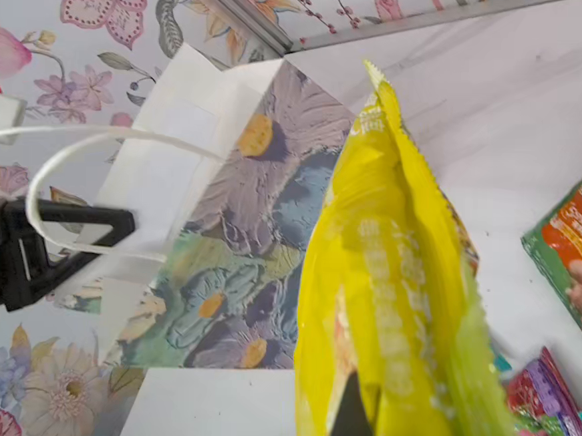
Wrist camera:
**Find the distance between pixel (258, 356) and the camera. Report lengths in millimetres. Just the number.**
408

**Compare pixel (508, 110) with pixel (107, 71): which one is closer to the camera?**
pixel (508, 110)

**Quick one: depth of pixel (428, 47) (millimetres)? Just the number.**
587

